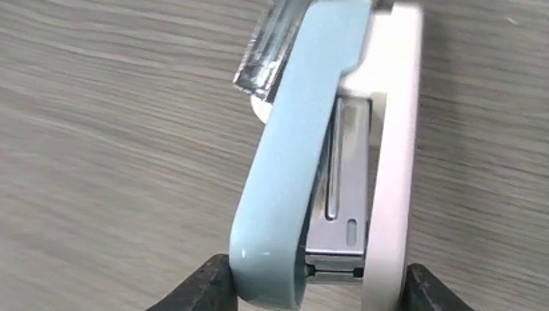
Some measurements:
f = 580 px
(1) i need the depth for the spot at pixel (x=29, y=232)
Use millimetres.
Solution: 293 mm.
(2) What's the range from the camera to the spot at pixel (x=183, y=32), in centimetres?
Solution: 25.4 cm.
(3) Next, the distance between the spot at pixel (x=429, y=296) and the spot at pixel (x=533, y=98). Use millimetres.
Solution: 109 mm.
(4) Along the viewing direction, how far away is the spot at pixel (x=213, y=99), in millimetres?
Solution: 246 mm.
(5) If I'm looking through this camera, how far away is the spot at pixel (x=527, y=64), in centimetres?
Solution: 19.0 cm.
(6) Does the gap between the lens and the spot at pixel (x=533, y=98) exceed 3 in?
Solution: Yes.
